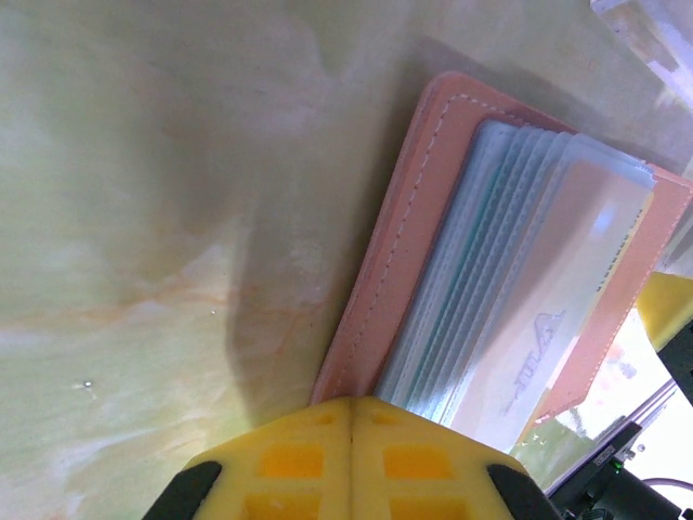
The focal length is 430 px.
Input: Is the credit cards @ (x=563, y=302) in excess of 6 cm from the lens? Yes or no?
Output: Yes
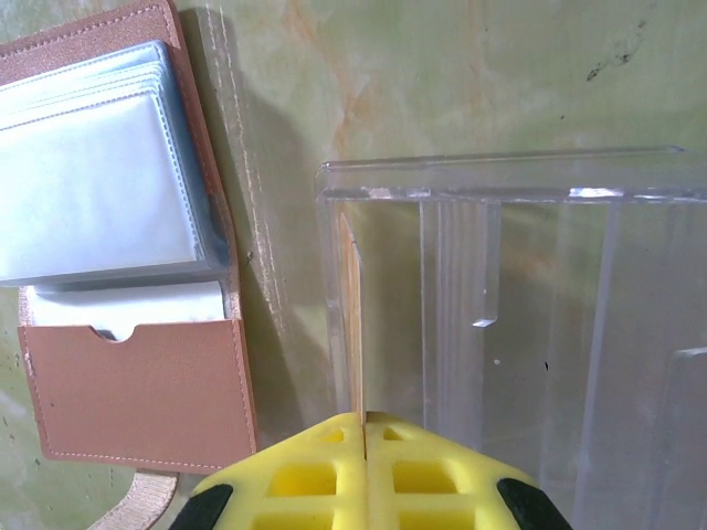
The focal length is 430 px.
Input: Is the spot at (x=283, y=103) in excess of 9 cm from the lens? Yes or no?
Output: Yes
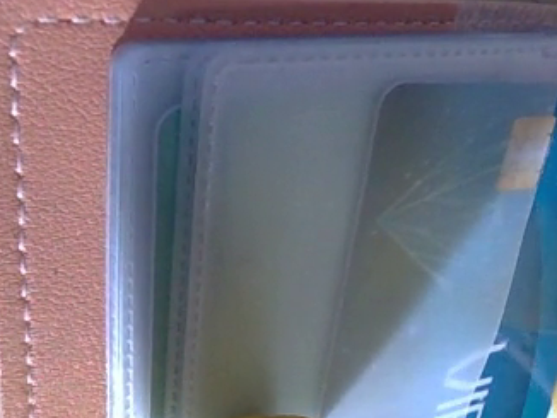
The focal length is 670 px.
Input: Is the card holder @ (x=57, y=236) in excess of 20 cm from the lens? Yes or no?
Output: No
